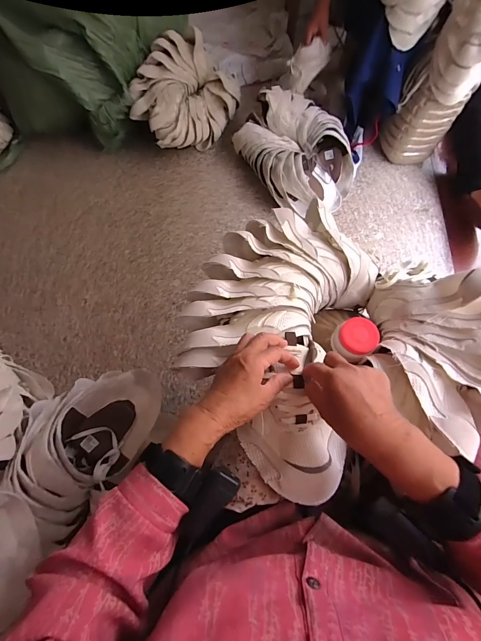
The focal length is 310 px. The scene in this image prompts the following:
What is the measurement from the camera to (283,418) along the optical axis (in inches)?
15.61

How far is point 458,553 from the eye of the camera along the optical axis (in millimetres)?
269

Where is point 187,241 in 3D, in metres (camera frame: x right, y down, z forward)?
(-0.178, -0.266, 1.041)

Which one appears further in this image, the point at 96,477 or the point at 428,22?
the point at 428,22

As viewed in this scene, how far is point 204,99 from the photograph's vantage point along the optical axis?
43.75 inches

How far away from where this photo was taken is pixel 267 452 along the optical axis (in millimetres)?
383

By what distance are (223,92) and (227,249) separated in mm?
879

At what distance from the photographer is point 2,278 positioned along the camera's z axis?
954 mm

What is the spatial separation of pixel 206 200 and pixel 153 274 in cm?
34.3

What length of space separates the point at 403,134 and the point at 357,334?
98.6 cm

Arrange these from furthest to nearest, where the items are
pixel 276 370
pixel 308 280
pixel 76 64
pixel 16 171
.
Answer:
pixel 16 171 > pixel 76 64 > pixel 308 280 > pixel 276 370

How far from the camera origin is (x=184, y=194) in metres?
1.10

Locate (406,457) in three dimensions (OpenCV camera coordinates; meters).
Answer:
(0.155, 0.128, 0.290)

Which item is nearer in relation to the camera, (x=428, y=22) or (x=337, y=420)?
(x=337, y=420)

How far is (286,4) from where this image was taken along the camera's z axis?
1.39 meters

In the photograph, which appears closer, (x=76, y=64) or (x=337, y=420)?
(x=337, y=420)

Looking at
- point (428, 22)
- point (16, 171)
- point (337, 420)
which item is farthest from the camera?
point (16, 171)

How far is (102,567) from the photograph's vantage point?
10.10 inches

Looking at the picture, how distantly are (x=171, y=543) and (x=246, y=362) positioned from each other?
0.645 feet

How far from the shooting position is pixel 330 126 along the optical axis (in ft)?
3.31

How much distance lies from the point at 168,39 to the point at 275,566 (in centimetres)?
139.6

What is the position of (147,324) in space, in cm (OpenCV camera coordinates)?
(-27.9, 1.2, 92.5)

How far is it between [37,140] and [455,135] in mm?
1530
